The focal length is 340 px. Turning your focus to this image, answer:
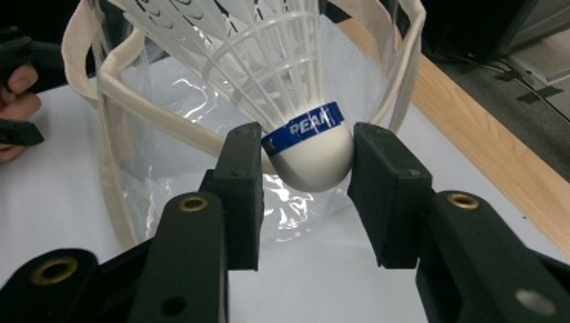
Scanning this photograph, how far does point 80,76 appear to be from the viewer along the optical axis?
0.726 ft

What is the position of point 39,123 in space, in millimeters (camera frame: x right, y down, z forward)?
(-295, -45, 396)

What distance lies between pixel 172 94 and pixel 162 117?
0.969ft

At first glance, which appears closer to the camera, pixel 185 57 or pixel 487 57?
pixel 185 57

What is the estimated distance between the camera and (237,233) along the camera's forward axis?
81mm

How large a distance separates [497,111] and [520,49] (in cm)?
43.5

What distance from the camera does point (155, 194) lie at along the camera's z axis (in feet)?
1.158

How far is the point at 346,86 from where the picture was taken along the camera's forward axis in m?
0.445

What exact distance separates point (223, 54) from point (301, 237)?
254 mm

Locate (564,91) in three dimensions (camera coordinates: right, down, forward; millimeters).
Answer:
(1201, -300, 1426)

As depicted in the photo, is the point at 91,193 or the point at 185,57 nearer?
the point at 185,57

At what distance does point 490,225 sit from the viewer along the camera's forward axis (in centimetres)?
6.6

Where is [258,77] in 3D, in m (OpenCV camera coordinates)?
(-0.008, -0.025, 0.101)

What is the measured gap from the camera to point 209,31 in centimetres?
9.7

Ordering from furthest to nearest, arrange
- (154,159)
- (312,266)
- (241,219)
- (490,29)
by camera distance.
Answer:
1. (490,29)
2. (154,159)
3. (312,266)
4. (241,219)

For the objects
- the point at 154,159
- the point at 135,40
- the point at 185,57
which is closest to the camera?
the point at 185,57

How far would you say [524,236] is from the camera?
32.9cm

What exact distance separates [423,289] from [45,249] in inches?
13.94

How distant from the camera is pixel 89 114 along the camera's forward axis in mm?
405

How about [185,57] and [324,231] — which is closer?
[185,57]

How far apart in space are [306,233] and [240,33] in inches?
10.16

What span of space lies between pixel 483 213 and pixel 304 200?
0.281m

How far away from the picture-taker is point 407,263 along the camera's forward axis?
8.5 cm
